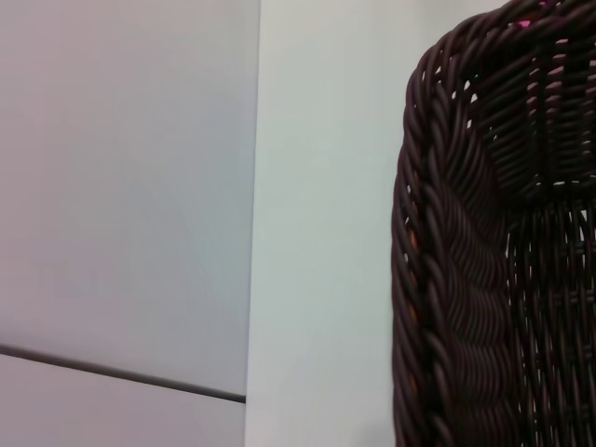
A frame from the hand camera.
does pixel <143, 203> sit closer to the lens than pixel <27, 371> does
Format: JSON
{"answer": false}

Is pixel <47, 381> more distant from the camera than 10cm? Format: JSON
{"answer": true}

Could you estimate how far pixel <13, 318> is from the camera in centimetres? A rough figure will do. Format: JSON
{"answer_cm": 22}

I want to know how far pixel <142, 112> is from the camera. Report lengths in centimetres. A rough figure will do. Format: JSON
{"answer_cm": 30}

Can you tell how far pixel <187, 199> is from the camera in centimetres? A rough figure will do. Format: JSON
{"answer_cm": 31}

